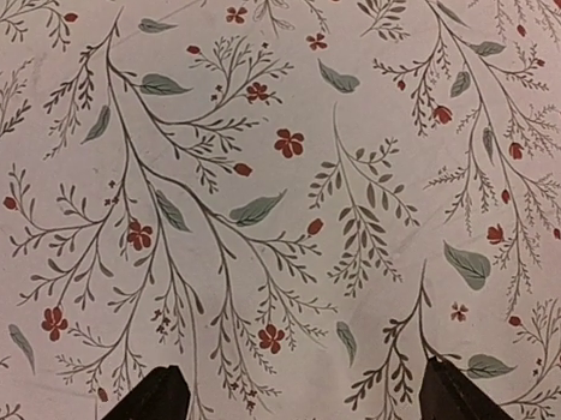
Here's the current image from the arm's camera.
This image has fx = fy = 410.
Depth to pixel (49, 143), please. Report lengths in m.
The range from the camera to pixel (49, 143) is 0.222 m.
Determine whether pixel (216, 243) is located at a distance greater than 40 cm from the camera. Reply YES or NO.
NO.
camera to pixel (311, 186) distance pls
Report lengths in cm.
The distance from the camera to pixel (311, 186) is 21.8 cm.
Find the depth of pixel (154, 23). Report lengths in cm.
The range from the camera to pixel (154, 23) is 23.6 cm.
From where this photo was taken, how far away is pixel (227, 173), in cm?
Measured from the camera, pixel (227, 173) is 21.9 cm away.
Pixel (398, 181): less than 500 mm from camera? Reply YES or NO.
YES.
